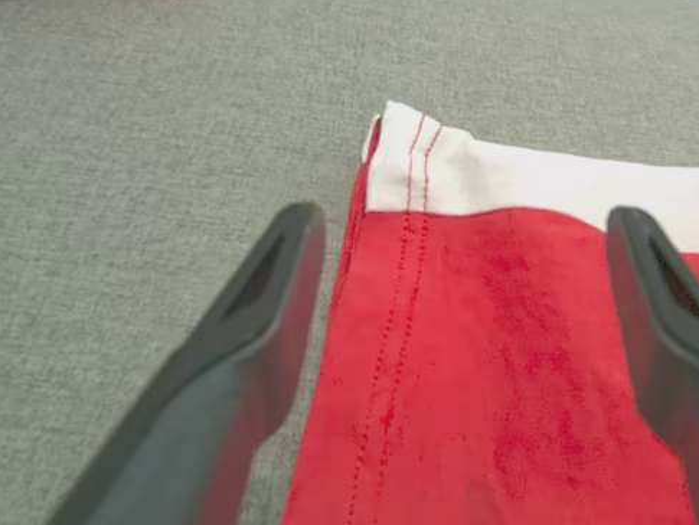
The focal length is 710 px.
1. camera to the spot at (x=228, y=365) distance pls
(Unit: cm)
Maybe 8.0 cm.
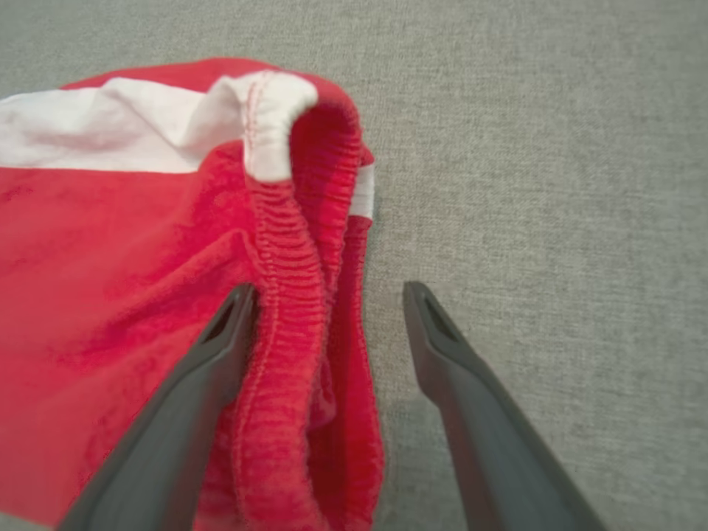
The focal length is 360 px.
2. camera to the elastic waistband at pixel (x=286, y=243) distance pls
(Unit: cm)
Maybe 9.2 cm.
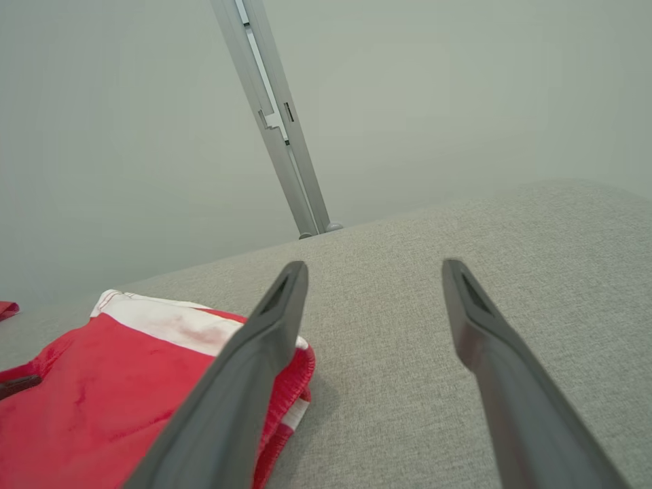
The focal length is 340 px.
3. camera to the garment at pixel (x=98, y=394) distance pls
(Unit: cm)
Maybe 26.0 cm.
